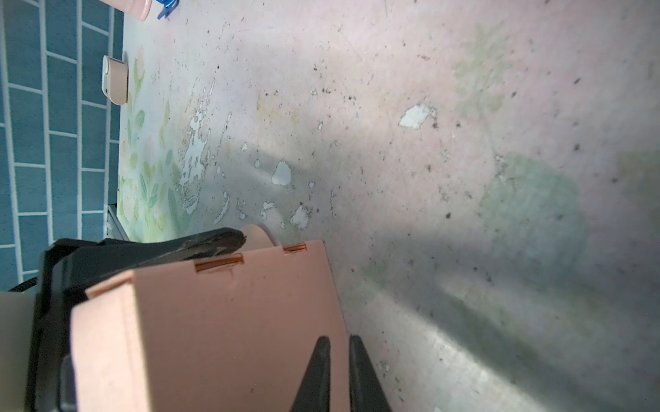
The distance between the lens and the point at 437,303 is 113 millimetres.
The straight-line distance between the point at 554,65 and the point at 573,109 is 17 millimetres.
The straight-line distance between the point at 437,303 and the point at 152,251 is 144 millimetres.
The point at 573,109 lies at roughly 83 millimetres from the camera.
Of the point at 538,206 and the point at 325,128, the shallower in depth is the point at 538,206.
